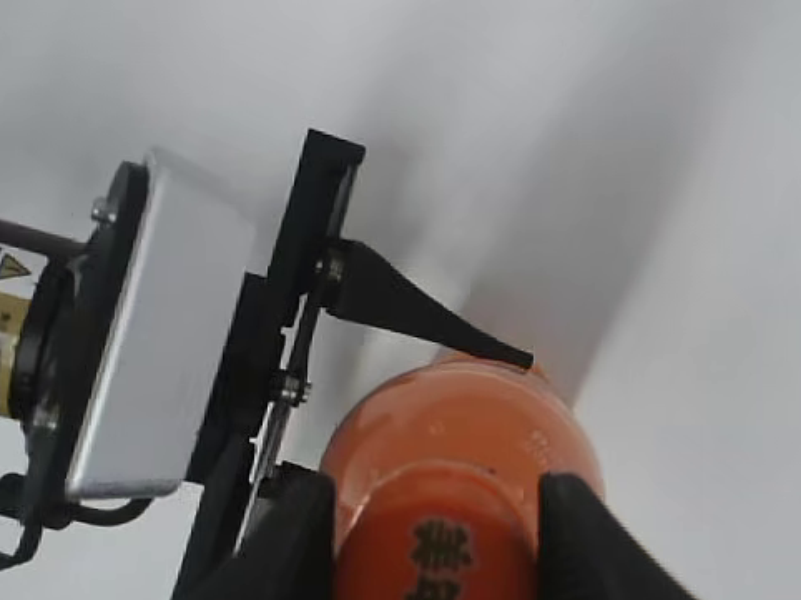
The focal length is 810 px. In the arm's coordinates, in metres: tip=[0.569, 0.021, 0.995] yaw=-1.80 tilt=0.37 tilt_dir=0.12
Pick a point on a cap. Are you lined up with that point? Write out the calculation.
Cap: pixel (436, 590)
Spot straight below the gripper: (439, 539)
Offset right in the image ≈ 0.001 m
Offset up in the image ≈ -0.003 m
Image right, in the arm's axes = (cos(yaw), sin(yaw)) = (cos(-1.80), sin(-1.80)) = (-0.227, -0.974)
Image up, in the arm's axes = (-sin(yaw), cos(yaw)) = (0.974, -0.227)
Move = offset right × image right + offset up × image up = 0.001 × (-0.227, -0.974) + (-0.003) × (0.974, -0.227) = (-0.003, 0.000) m
Goal = tip + move = (0.569, 0.021) + (-0.003, 0.000) = (0.566, 0.021) m
Length of the move = √((-0.003)² + 0.000²) = 0.003 m
Lined up (within 0.02 m)? 0.003 < 0.02, so yes
